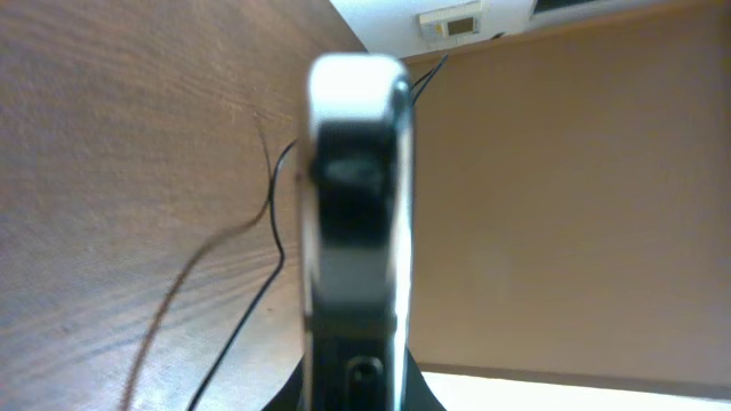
Where along the depth axis is the spot at [137, 73], counting from the camera? Reply in plain English.
=> Looks like 24.2 cm.
Find the real distance, not the image one, between the spot at [458, 65] and the spot at [643, 39]. Reply in plain English.
=> Best guess: 37.8 cm.
what depth is the spot at [695, 166] at
Reply in plain English.
=> Somewhere near 75.4 cm.
Can you measure the spot at [431, 63] to the spot at [296, 51]? Reply in plain English.
=> Looks like 49.7 cm.
